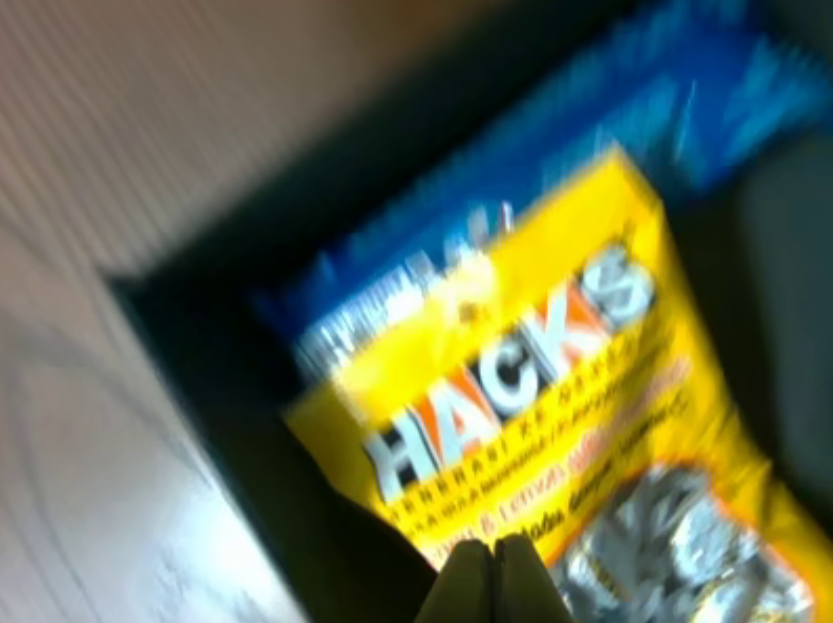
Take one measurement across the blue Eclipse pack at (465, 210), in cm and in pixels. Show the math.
Actual size ≈ 15.2 cm
Opposite edges: (266, 321), (773, 40)
Size in pixels = sqrt((773 - 266)^2 + (321 - 40)^2) = 580 px
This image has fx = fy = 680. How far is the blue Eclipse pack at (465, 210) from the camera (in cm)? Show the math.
Depth = focal length * actual size / size in pixels = 680 * 15.2 / 580 = 17.8 cm
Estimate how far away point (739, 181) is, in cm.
20.4
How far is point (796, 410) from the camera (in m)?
0.204
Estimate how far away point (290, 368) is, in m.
0.193
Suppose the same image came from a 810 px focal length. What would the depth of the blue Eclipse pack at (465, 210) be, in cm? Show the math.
Depth = focal length * actual size / size in pixels = 810 * 15.2 / 580 = 21.2 cm
